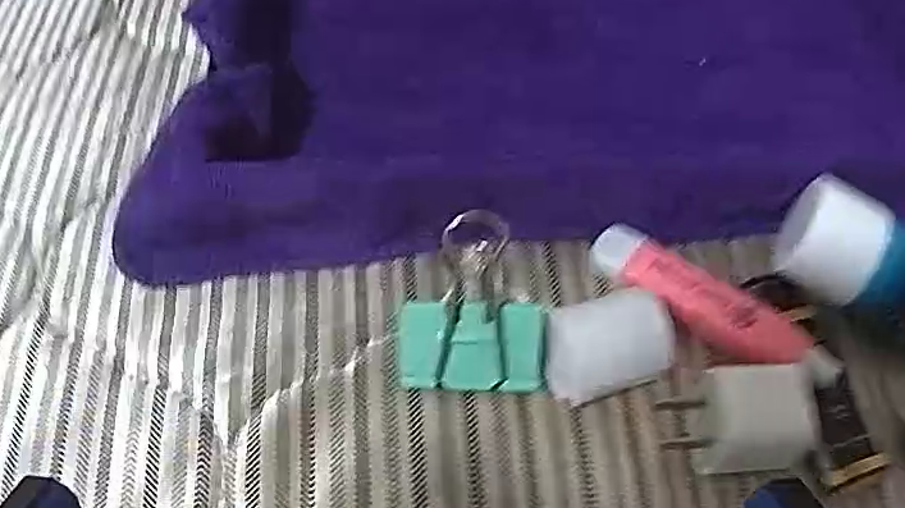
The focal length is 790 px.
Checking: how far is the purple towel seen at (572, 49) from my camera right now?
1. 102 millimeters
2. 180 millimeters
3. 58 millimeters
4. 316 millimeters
4.
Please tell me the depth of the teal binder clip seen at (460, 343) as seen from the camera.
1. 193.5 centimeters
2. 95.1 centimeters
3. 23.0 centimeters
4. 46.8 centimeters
3.
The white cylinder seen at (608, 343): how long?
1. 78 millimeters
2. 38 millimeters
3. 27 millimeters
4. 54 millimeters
2.
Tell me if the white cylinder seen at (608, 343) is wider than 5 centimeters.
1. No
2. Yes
1.
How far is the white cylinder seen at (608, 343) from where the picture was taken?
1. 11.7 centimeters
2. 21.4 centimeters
2.
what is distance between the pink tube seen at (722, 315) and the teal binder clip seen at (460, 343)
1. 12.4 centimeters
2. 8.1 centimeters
2.
